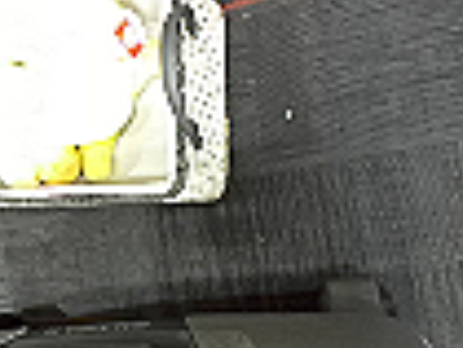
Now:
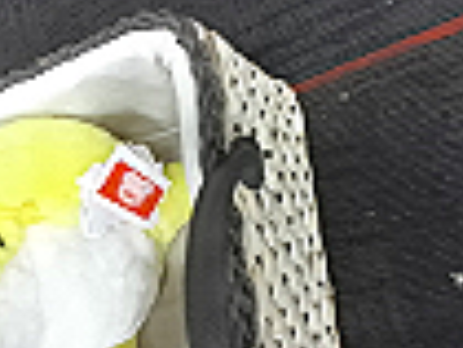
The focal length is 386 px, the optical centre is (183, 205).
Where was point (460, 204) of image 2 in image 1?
[292, 77]
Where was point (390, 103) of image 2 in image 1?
[267, 21]
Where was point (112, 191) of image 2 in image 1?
[117, 34]
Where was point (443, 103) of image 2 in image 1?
[291, 23]
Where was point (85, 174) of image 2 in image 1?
[105, 20]
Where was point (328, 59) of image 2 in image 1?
out of view
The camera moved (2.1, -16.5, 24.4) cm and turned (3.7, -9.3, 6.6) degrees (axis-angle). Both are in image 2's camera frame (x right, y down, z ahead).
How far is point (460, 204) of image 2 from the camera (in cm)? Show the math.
In image 1: (292, 77)
Lens distortion: small
Without the rotation = (292, 77) rotated by (-3.7, 9.3, -6.6) degrees = (345, 82)
Disparity in y = 82 - 204 = -122 px
Pixels from centre = 82 - 205 = -123 px
Depth = (focal length * move down - pixels from centre * move ahead) / disparity = (386 * (-16.5) - (-123) * 24.4) / (-122) = (-6369 - (-3001.2)) / (-122) = -3367.8 / (-122) = 27.6 cm
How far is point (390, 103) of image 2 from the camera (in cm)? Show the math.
In image 1: (267, 21)
Lens distortion: small
Without the rotation = (267, 21) rotated by (-3.7, 9.3, -6.6) degrees = (311, 31)
Disparity in x = 311 - 390 = -79 px
Pixels from centre = 311 - 183 = 128 px
Depth = (focal length * move right - pixels from centre * move ahead) / disparity = (386 * 2.1 - 128 * 24.4) / (-79) = (810.6 - 3123.2) / (-79) = -2312.6 / (-79) = 29.3 cm
